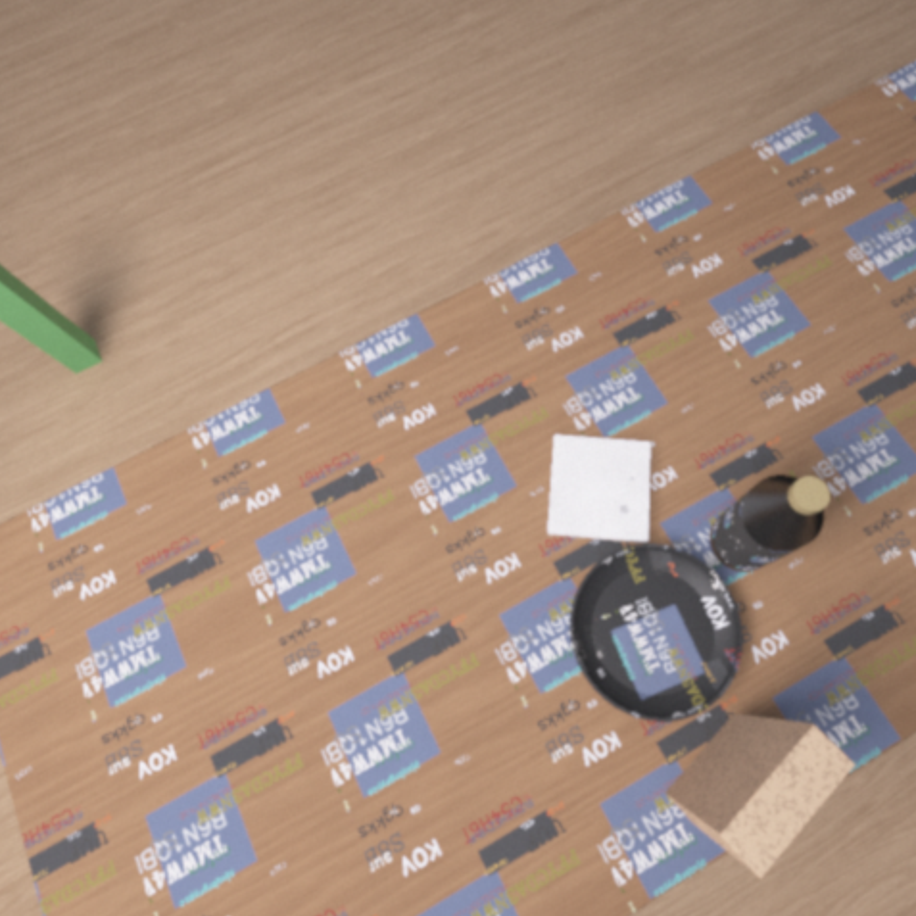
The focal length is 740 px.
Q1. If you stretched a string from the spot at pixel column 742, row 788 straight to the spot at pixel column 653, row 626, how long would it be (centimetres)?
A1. Roughly 23.2 cm.

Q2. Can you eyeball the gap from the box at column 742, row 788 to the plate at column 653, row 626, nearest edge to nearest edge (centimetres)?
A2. Roughly 2.3 cm.

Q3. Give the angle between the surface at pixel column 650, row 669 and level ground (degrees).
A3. Roughly 0 degrees.

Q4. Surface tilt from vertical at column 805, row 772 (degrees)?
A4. Roughly 90 degrees.

